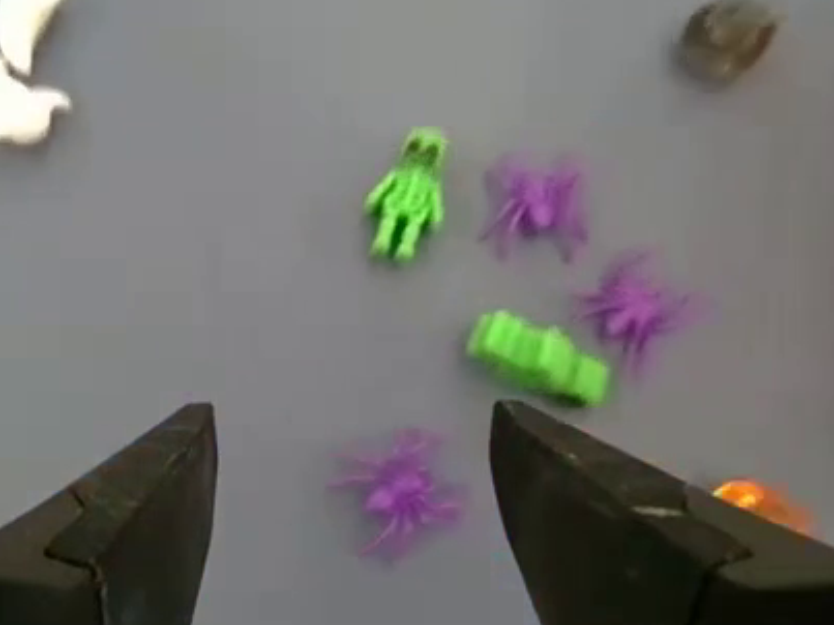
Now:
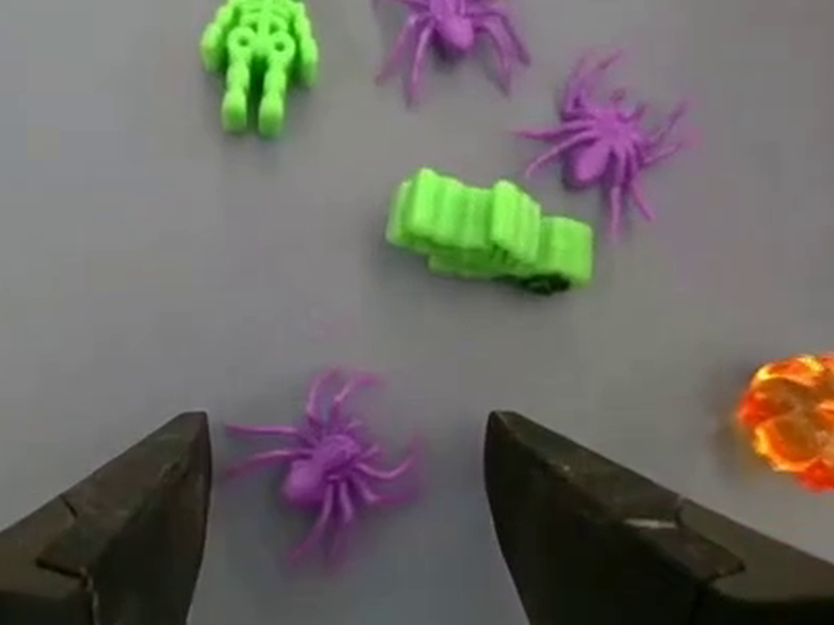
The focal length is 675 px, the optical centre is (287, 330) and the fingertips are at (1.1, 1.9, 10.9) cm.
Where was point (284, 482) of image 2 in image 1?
[367, 500]
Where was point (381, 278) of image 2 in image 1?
[458, 376]
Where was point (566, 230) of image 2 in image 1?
[589, 367]
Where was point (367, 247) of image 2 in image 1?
[452, 353]
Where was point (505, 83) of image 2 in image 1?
[569, 254]
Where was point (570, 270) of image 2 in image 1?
[587, 394]
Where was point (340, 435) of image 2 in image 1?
[413, 474]
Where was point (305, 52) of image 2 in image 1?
[434, 215]
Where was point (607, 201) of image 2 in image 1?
[626, 352]
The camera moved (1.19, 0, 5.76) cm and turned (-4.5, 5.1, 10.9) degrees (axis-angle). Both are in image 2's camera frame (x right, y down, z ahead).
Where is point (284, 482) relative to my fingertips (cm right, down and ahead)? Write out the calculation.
Match in image 1: (367, 500)
Lens distortion: small
Corrected for the turn = (367, 500) rotated by (4.5, -5.1, -10.9) degrees = (331, 432)
Disparity in y = 432 - 482 = -50 px
Pixels from centre = 432 - 330 = 102 px
Depth = (focal length · move down - pixels from centre · move ahead) / disparity = (675 · 0 - 102 · 5.76) / (-50) = (0 - 587.52) / (-50) = -587.52 / (-50) = 11.8 cm
Right of the camera = (x - centre x) · depth / focal length = (284 - 287) · 11.8 / 675 = -0.1 cm
Down from the camera = (y - centre y) · depth / focal length = (482 - 330) · 11.8 / 675 = 2.7 cm
Offset = (right, down, depth) - fingertips = (-0.1, 2.7, 11.8) - (1.1, 1.9, 10.9) = (-1.2, 0.8, 0.9) cm
Between the fingers? maybe
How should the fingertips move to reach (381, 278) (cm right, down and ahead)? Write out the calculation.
Match in image 1: (458, 376)
Lens distortion: small, but the parallax is too slight for a reliable depth
Depth by eye ≈ 11.8 cm
Right of the camera = (x - centre x) · depth / focal length = (381 - 287) · 11.8 / 675 = 1.6 cm
Down from the camera = (y - centre y) · depth / focal length = (278 - 330) · 11.8 / 675 = -0.9 cm
Offset = (right, down, depth) - fingertips = (1.6, -0.9, 11.8) - (1.1, 1.9, 10.9) = (0.5, -2.8, 0.9) cm
Between the fingers? no
